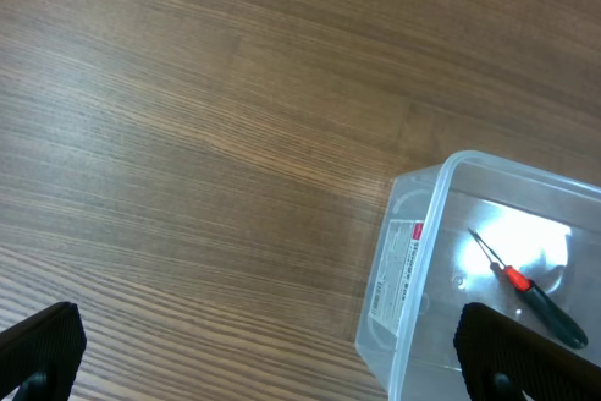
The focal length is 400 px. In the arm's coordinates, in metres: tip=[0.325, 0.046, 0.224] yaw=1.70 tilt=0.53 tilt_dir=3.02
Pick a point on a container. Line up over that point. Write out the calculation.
Container: at (578, 234)
Going straight down, the gripper lands at: (229, 238)
Gap right in the picture ≈ 0.337 m
Gap up in the picture ≈ 0.003 m
Picture right, in the arm's axes = (cos(yaw), sin(yaw)) = (cos(1.70), sin(1.70)) = (-0.129, 0.992)
Picture up, in the arm's axes = (-sin(yaw), cos(yaw)) = (-0.992, -0.129)
Move = gap right × picture right + gap up × picture up = 0.337 × (-0.129, 0.992) + 0.003 × (-0.992, -0.129) = (-0.046, 0.334) m
Goal = tip + move = (0.325, 0.046) + (-0.046, 0.334) = (0.279, 0.380) m
Distance to move = √((-0.046)² + 0.334²) = 0.337 m
Lined up to begin with (within 0.02 m)? 0.337 ≥ 0.02, so no
